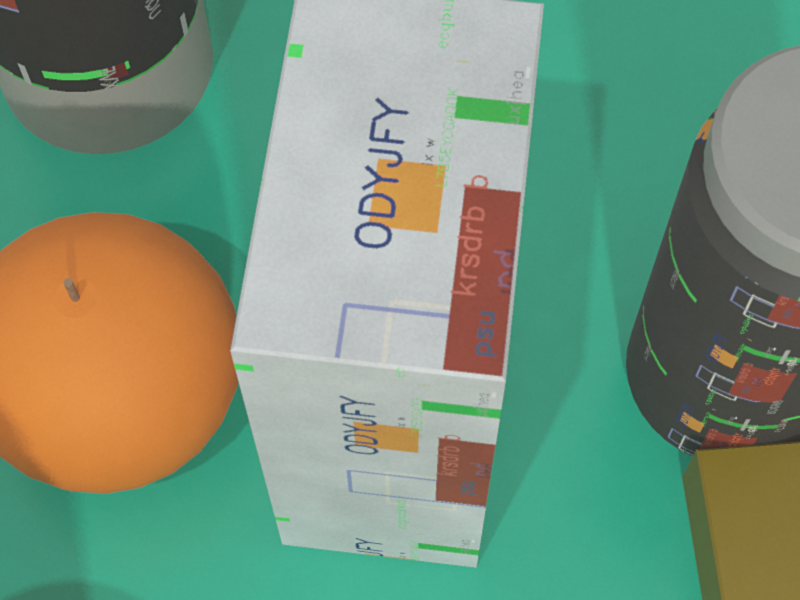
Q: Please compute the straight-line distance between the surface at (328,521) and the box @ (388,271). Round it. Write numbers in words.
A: thirteen centimetres
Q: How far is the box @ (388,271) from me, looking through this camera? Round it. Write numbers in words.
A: thirty-four centimetres
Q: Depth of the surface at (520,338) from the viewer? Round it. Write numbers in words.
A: fifty-one centimetres
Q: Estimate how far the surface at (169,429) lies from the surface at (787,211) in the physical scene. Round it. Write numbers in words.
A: eighteen centimetres
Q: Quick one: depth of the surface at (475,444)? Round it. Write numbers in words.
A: thirty-seven centimetres
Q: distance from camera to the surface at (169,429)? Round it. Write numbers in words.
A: forty-four centimetres
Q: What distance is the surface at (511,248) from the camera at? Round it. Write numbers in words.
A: thirty-five centimetres
